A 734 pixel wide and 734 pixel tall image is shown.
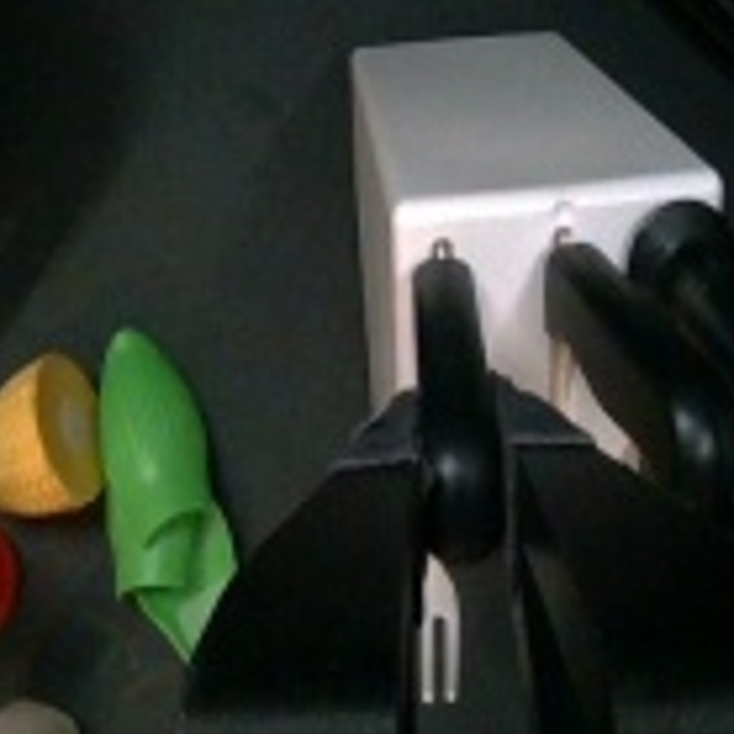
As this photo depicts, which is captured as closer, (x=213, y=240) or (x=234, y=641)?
(x=234, y=641)

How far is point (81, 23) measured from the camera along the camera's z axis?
0.293 m

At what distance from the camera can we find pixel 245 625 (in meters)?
0.084

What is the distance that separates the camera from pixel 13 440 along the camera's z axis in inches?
9.86

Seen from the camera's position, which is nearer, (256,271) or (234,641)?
(234,641)

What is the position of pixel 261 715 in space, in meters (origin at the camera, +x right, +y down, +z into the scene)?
(-0.009, 0.023, 0.075)

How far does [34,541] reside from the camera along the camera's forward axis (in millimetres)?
280

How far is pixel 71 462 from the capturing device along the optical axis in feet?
0.850

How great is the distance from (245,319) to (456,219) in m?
0.137

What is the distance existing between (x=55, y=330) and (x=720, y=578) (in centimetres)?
24.5

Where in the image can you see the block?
[530,187]

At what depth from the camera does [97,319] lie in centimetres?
28.3

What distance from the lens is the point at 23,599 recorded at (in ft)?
0.911

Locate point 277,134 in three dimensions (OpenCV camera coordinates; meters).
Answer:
(-0.031, -0.061, 0.291)

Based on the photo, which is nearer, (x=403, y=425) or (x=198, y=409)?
(x=403, y=425)

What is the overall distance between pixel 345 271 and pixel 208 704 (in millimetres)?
217

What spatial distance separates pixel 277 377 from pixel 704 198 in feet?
0.518

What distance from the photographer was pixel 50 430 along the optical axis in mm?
253
